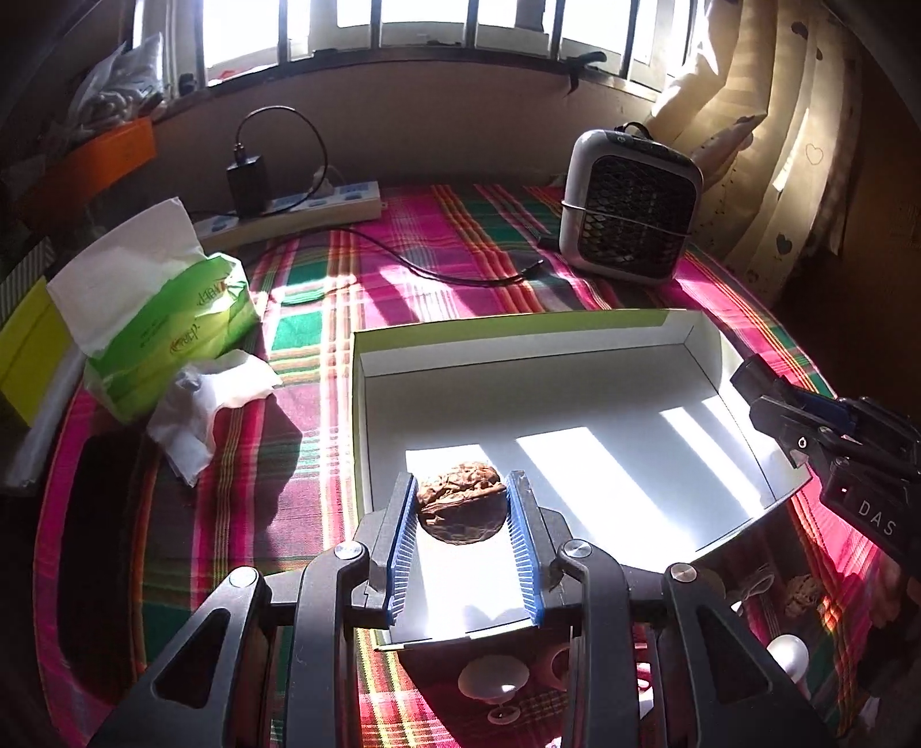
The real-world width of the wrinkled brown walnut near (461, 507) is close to 2.8 centimeters.
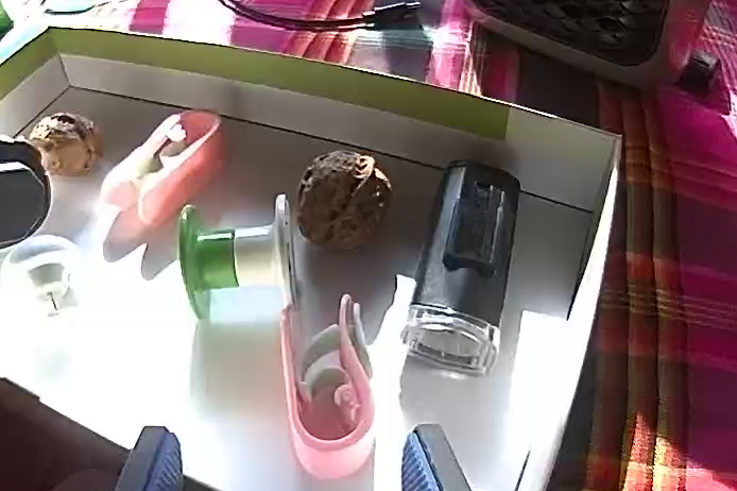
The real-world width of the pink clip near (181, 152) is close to 2.6 centimeters.
